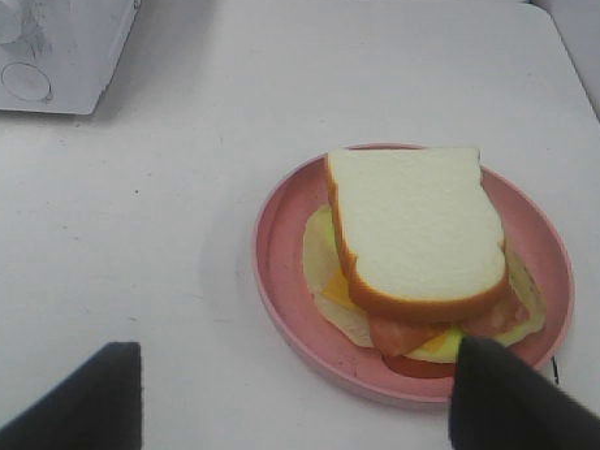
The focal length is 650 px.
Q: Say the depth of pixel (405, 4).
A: 0.678 m
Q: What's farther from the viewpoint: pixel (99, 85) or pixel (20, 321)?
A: pixel (99, 85)
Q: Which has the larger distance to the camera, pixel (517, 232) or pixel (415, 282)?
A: pixel (517, 232)
